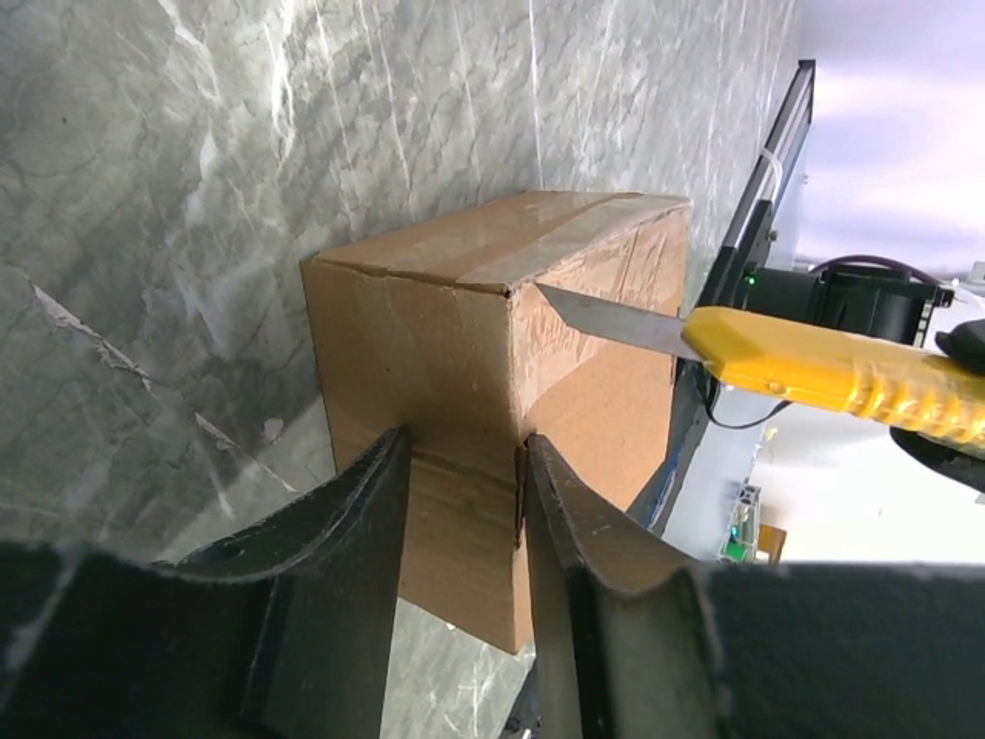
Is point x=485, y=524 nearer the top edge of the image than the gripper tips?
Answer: no
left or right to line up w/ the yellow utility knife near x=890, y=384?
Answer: right
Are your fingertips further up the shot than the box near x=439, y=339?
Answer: no
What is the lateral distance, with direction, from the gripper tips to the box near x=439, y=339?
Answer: left: 0.5 centimeters
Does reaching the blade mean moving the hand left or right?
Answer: right
